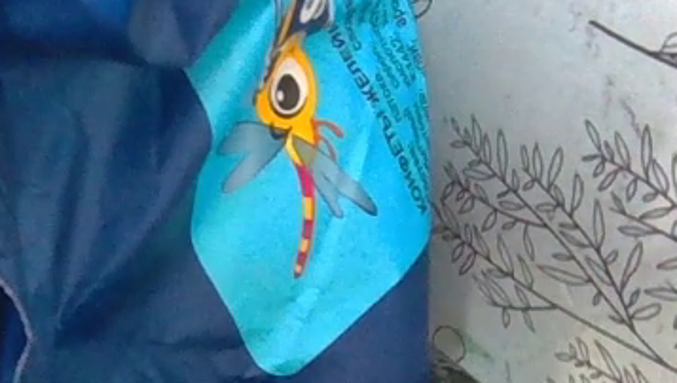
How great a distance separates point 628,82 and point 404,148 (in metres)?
0.04

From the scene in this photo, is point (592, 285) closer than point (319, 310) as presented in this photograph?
No

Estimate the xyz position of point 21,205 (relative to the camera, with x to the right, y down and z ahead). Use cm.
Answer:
(-3.0, 0.1, 7.5)

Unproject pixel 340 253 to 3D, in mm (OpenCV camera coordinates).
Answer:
(0, 7, 98)

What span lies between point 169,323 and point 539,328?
0.272ft

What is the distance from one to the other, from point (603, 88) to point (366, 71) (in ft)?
0.16

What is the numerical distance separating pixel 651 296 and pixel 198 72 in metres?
0.08

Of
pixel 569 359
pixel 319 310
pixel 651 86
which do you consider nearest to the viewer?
pixel 319 310

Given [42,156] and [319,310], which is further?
[319,310]

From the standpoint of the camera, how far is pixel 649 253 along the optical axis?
130 mm

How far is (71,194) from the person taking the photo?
7.7 centimetres

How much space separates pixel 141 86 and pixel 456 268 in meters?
0.09

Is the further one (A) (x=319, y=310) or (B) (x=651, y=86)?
(B) (x=651, y=86)

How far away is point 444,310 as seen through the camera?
6.51 inches

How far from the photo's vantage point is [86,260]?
7.9 centimetres

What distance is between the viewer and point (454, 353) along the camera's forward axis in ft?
0.54

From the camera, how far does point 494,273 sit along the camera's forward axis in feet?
0.51

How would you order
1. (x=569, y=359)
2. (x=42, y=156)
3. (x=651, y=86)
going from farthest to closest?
(x=569, y=359) → (x=651, y=86) → (x=42, y=156)

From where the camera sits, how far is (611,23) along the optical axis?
5.02 inches

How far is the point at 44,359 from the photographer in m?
0.08

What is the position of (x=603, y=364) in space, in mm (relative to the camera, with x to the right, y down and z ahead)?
(44, 29, 140)

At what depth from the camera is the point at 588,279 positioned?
139mm
